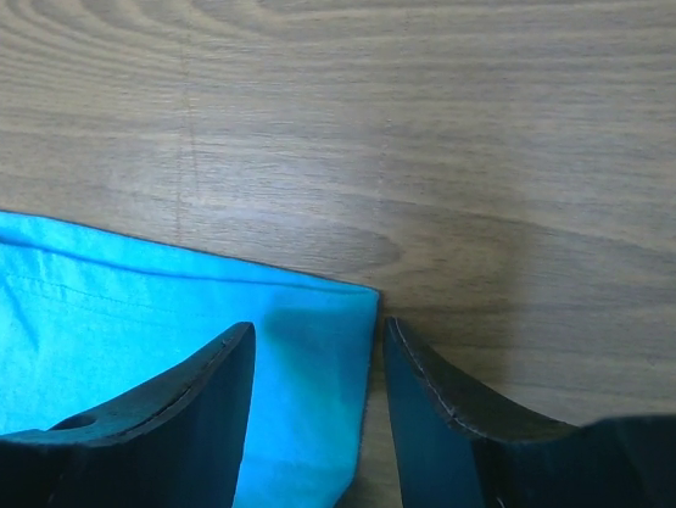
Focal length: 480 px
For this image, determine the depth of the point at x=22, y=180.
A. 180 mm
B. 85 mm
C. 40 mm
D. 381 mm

A. 180 mm

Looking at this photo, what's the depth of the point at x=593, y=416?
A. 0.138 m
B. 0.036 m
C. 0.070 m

A. 0.138 m

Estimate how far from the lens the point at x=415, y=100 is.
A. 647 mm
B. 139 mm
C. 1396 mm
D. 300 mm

B. 139 mm

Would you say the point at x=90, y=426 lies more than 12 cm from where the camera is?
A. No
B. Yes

A. No

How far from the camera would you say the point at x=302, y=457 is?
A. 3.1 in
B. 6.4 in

B. 6.4 in

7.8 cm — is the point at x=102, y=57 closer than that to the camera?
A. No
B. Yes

A. No

